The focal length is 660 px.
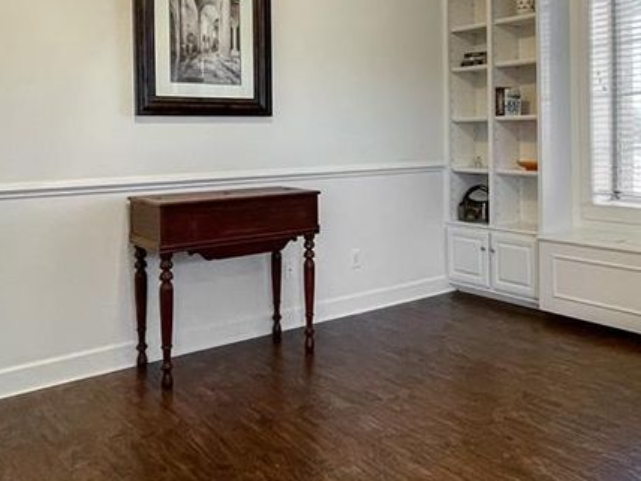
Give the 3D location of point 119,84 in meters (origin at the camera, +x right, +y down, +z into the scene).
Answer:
(-1.06, -0.87, 3.77)

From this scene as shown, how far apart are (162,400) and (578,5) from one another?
11.6ft

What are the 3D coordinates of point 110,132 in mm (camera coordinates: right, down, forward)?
(-1096, -607, 3793)

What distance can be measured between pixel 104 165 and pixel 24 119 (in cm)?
44

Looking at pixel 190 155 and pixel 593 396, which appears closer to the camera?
pixel 593 396

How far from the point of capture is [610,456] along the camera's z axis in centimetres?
250

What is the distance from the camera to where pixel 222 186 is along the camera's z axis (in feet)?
13.6

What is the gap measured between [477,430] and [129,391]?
1.76m

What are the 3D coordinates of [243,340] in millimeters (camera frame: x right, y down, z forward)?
(-424, 577, 4316)

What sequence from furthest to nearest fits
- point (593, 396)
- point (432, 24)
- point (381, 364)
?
point (432, 24), point (381, 364), point (593, 396)

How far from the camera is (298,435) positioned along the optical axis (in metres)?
2.96

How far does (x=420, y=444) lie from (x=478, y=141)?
2.97 metres

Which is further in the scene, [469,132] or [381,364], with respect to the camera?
[469,132]

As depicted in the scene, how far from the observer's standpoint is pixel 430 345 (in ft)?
13.0

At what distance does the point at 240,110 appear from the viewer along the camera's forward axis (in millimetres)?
4136

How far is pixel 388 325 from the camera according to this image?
441 centimetres

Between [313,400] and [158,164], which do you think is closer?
[313,400]

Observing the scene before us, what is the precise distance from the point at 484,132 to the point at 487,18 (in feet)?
3.08

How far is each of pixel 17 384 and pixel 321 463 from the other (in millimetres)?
1774

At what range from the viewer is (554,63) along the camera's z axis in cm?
428

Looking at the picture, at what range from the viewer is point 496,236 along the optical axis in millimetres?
4678

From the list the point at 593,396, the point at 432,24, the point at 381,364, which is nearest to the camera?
the point at 593,396

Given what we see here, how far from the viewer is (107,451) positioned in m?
2.99
